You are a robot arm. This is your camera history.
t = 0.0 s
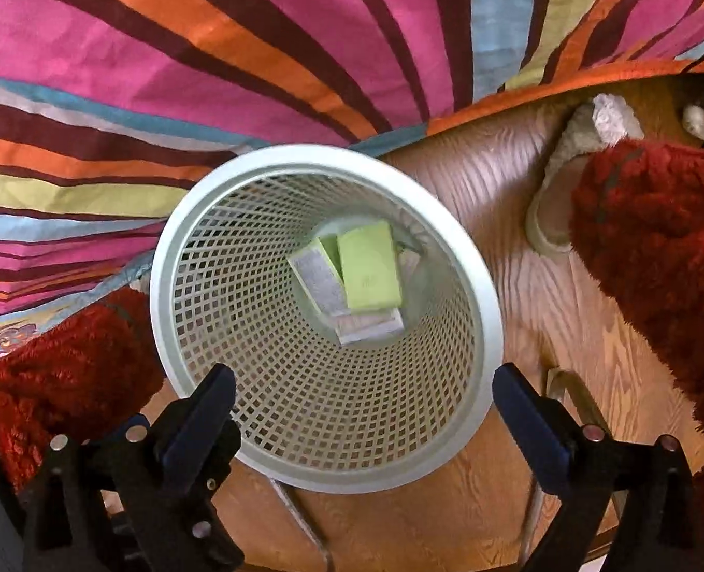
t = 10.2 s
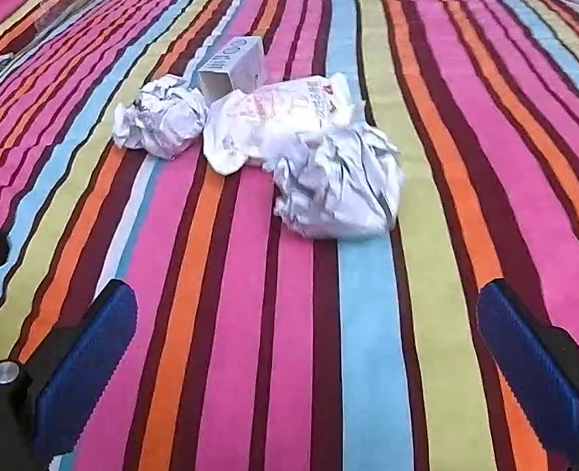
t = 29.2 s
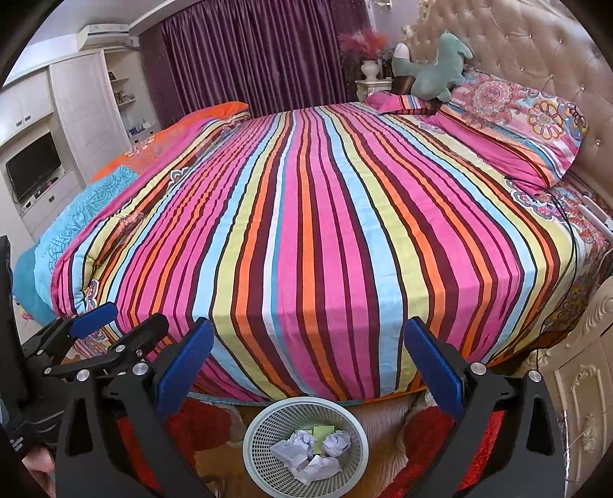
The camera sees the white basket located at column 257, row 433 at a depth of 390 mm.
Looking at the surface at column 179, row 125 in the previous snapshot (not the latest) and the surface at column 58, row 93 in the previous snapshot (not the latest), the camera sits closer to the surface at column 179, row 125 in the previous snapshot (not the latest).
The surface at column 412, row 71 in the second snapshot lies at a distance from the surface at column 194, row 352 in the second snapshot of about 326 mm.
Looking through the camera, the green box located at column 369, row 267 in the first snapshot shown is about 329 mm away.
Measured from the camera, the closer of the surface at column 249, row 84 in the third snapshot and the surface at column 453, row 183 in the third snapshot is the surface at column 453, row 183 in the third snapshot.
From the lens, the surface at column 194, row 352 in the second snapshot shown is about 219 mm away.
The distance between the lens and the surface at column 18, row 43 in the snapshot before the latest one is 589 mm.
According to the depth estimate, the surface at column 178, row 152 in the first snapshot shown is 140 mm from the camera.
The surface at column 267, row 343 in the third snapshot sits 319 mm from the camera.
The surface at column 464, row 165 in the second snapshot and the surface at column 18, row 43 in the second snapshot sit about 752 mm from each other.
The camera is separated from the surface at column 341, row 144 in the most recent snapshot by 693 mm.
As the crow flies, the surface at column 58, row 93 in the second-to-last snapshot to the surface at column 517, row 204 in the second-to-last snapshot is 519 mm.
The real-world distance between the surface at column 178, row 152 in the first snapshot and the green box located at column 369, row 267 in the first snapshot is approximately 225 mm.
